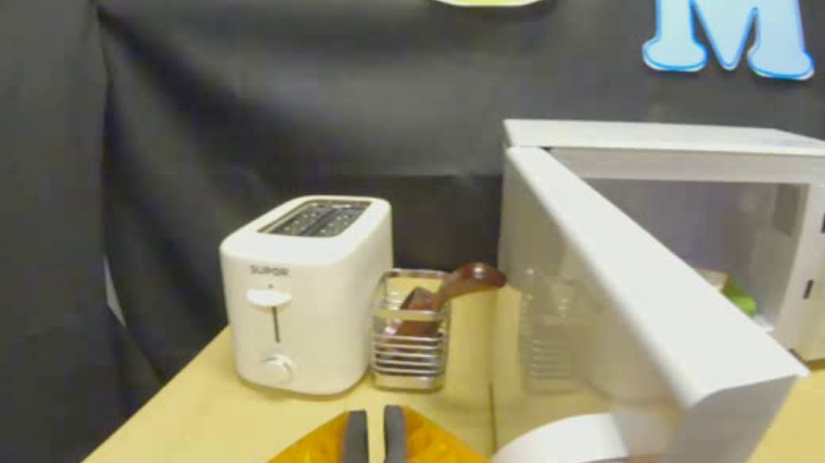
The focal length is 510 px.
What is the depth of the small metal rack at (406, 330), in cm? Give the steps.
Actual size ~ 7.7 cm
Edges: (370, 329), (449, 329)
Size in pixels = 449 - 370 = 79 px
Distance from the camera = focal length * actual size / size in pixels = 510 * 7.7 / 79 = 49.7 cm
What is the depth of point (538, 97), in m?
0.74
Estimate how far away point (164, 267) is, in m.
0.88
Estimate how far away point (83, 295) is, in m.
0.72
